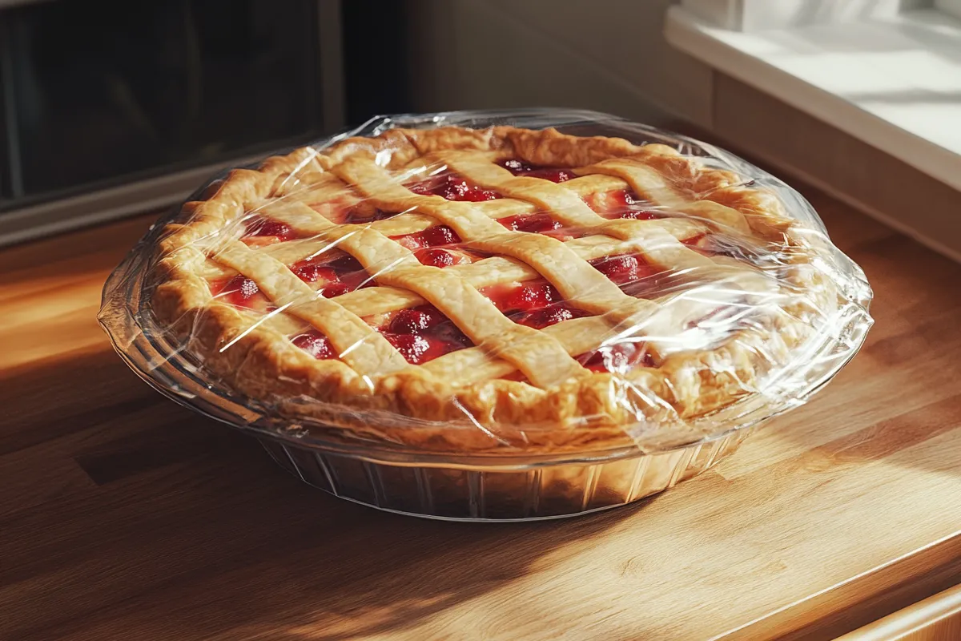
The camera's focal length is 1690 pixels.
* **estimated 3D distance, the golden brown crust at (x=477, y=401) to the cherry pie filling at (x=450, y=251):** 10 centimetres
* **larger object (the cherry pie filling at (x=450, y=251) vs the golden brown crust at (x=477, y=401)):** The golden brown crust
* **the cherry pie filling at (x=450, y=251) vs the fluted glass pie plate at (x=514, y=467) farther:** The cherry pie filling
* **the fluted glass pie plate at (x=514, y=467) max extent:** 24 centimetres
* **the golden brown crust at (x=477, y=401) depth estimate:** 55 centimetres
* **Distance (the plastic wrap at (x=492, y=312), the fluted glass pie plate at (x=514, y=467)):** 7 centimetres
